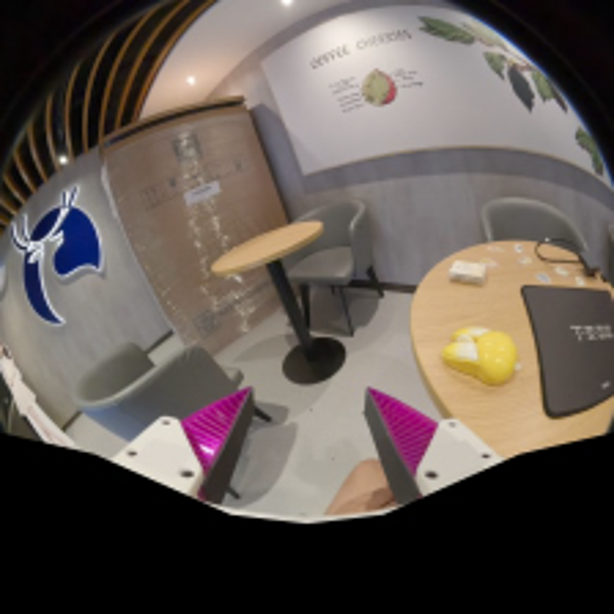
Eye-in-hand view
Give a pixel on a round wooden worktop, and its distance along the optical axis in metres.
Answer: (439,302), 0.33 metres
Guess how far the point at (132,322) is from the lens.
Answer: Estimated at 2.15 metres.
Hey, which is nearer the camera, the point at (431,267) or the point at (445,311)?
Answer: Should be the point at (445,311).
